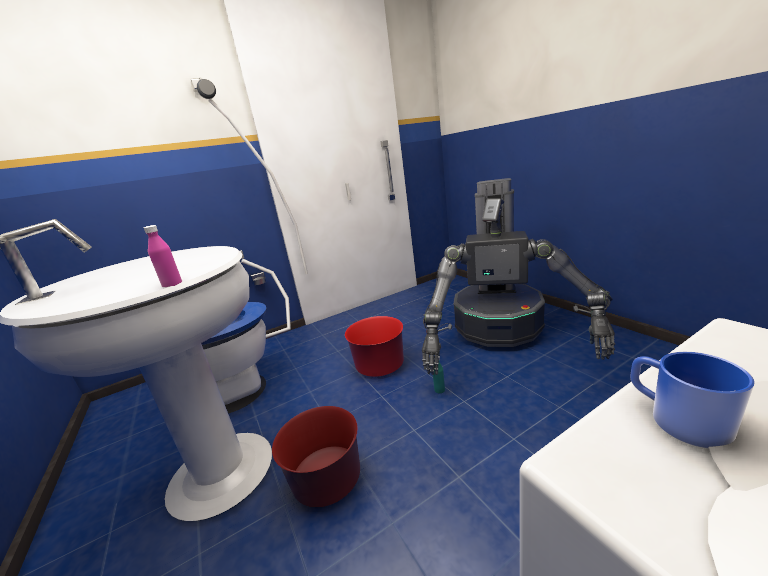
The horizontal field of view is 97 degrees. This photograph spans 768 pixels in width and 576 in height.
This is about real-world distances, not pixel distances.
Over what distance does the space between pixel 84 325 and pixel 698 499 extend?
1.290 meters

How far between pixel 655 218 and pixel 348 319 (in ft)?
7.177

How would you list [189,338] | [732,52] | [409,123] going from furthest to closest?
1. [409,123]
2. [732,52]
3. [189,338]

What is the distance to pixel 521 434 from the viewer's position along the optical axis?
1.539 metres

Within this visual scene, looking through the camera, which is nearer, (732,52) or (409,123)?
(732,52)

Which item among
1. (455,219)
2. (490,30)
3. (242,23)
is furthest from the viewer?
(455,219)

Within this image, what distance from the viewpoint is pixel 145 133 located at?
6.940 feet

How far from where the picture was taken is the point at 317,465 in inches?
60.36

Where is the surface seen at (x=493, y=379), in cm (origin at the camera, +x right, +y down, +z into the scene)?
(61.7, 51.6, 191.9)

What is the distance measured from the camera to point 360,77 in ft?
8.683

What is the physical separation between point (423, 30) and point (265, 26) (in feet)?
4.349

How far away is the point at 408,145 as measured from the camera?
3036mm

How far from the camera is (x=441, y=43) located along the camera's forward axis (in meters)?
2.849

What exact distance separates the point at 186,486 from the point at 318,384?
2.686 feet

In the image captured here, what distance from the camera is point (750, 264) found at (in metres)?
1.626

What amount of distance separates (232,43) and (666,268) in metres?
2.999

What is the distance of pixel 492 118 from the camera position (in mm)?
2635

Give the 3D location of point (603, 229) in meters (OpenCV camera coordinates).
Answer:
(1.396, -0.372, 2.165)

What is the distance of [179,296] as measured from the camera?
1.028 m

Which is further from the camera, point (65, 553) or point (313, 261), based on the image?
point (313, 261)

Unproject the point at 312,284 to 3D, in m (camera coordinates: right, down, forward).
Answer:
(-0.603, -0.030, 2.872)

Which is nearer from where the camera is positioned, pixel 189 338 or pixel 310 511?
pixel 189 338

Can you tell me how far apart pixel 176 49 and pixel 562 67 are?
237.2 centimetres
